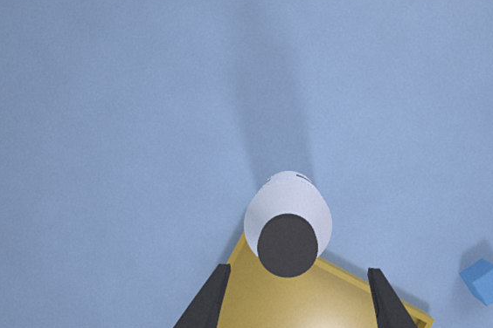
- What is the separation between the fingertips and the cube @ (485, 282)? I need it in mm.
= 248
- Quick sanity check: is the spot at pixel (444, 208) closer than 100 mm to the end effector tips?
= no
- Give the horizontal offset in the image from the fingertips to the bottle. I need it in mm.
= left by 6
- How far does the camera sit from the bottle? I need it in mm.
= 175
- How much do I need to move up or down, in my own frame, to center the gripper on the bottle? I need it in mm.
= up by 8
